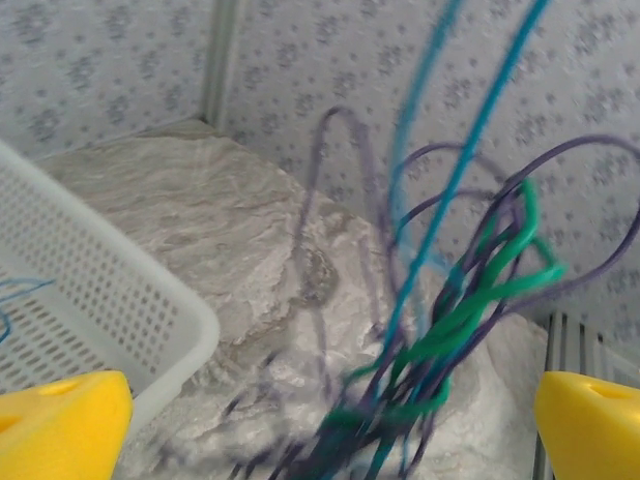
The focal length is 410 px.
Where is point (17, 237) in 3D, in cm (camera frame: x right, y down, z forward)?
(-29.8, -0.3, 40.0)

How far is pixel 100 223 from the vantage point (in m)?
0.349

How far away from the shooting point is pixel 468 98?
58.5 centimetres

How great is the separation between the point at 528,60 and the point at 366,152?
276 millimetres

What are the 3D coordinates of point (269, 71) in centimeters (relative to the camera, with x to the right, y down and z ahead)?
(-9.0, -30.1, 72.8)

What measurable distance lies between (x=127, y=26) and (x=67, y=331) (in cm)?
44.3

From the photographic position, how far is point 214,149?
703 millimetres

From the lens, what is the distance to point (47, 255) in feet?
1.267

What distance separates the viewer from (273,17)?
2.231 feet

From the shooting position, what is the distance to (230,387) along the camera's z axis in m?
0.386

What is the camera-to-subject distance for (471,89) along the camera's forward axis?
1.896 ft

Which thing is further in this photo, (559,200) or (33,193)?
(559,200)

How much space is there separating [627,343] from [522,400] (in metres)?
0.271

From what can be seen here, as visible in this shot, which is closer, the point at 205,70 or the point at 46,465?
the point at 46,465

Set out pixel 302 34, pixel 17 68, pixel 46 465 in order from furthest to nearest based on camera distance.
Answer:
pixel 302 34
pixel 17 68
pixel 46 465

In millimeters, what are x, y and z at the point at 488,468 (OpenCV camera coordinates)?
(170, 230, 401)

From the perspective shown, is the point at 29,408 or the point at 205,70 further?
the point at 205,70

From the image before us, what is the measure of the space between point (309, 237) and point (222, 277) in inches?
6.19

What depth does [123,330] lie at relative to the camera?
360 mm

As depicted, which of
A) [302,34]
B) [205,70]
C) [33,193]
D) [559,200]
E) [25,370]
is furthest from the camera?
[205,70]

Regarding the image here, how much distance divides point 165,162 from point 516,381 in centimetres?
58.4

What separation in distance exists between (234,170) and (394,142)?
0.267 m

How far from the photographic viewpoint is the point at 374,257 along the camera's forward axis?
61.0cm
